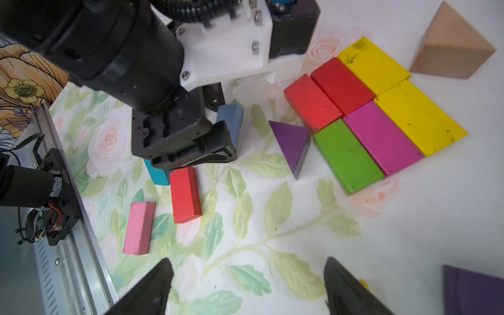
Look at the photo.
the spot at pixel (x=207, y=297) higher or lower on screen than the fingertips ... lower
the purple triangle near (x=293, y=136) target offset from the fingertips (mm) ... 40 to the right, 37 up, 93 forward
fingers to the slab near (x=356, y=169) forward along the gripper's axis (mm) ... 69
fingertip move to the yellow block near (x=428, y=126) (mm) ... 140 to the right, 51 up, 74 forward
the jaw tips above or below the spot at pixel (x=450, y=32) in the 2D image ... below
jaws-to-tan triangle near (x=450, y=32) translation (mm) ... 155 to the right, 112 up, 103 forward
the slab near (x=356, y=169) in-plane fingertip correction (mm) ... 90 to the right, 18 up
